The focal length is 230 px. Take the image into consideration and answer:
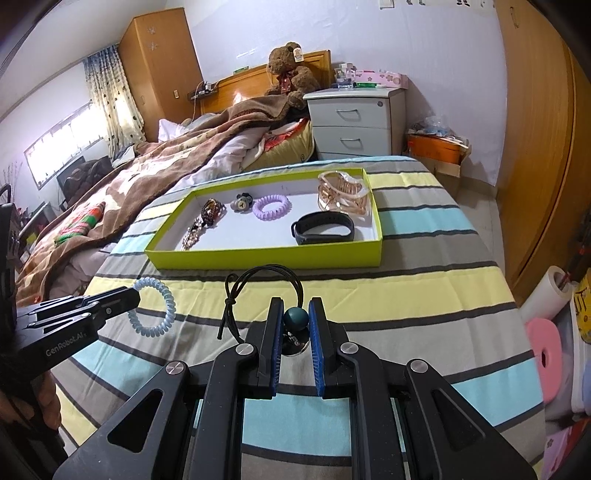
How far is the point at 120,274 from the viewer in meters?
0.28

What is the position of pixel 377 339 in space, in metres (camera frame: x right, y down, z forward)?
(0.063, 0.069, 0.152)

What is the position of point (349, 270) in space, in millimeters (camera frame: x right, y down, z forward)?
(52, 21, 206)

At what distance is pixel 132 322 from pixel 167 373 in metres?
0.14

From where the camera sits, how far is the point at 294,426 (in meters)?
0.12

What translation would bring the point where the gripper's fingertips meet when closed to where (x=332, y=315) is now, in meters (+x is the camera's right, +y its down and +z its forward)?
(0.030, 0.018, 0.047)

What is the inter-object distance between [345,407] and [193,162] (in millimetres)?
955

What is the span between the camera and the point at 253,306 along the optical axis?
0.651 ft

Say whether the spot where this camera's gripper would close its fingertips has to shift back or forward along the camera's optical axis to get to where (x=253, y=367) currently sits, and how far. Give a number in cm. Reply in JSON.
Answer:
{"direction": "back", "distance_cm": 5.9}

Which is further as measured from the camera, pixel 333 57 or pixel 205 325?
pixel 333 57

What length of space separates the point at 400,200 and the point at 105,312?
13.32 inches

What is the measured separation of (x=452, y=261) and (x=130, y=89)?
122.37 inches

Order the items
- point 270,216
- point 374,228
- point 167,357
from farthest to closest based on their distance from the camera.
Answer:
point 270,216 > point 374,228 > point 167,357

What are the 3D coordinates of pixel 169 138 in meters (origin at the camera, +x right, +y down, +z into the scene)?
(-1.081, -0.951, 1.596)

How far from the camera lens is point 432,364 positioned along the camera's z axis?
125 millimetres

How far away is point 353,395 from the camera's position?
60mm

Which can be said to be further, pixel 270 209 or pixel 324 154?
pixel 324 154

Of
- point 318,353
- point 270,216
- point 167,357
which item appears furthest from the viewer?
point 270,216

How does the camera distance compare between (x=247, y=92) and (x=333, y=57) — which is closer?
(x=333, y=57)

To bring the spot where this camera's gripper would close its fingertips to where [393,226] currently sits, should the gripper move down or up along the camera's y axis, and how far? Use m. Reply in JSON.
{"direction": "up", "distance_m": 0.060}

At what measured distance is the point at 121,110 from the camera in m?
1.67

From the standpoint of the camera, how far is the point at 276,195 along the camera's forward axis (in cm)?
31.7

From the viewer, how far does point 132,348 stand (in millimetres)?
178

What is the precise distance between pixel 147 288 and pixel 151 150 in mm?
1866

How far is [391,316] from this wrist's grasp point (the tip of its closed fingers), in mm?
86

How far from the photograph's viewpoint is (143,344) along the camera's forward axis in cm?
18.2

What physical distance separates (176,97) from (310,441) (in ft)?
8.06
